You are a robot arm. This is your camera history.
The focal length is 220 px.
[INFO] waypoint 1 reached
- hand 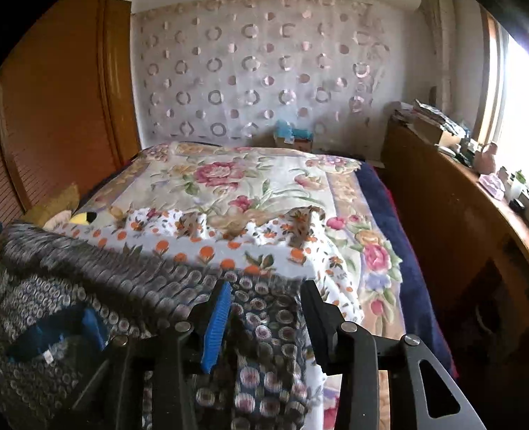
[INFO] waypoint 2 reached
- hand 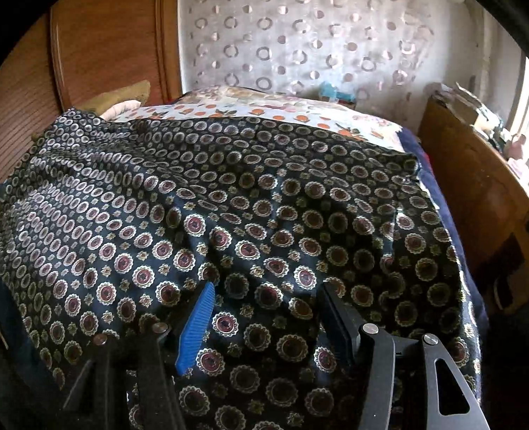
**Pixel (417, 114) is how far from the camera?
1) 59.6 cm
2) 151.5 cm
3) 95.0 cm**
2) 151.5 cm

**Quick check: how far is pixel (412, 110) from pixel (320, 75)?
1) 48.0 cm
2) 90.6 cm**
2) 90.6 cm

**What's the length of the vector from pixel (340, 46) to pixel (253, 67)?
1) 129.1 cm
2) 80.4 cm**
2) 80.4 cm

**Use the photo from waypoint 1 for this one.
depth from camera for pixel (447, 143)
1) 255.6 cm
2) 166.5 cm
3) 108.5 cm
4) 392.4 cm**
3) 108.5 cm

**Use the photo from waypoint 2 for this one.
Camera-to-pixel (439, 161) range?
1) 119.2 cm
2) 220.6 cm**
1) 119.2 cm

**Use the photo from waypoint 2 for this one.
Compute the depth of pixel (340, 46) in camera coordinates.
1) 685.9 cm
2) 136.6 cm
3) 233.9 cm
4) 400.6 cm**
2) 136.6 cm

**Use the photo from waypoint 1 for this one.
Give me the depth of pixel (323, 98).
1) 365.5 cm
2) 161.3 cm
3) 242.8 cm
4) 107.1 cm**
2) 161.3 cm

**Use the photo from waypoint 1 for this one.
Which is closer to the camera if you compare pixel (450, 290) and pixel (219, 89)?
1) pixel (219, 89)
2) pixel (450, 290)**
2) pixel (450, 290)

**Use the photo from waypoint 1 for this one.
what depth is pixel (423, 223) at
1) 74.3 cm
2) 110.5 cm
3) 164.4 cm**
2) 110.5 cm

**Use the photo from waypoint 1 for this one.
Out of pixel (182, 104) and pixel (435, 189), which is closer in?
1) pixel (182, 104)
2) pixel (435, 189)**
2) pixel (435, 189)

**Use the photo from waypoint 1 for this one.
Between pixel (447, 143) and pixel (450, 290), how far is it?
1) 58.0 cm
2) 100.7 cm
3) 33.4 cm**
2) 100.7 cm

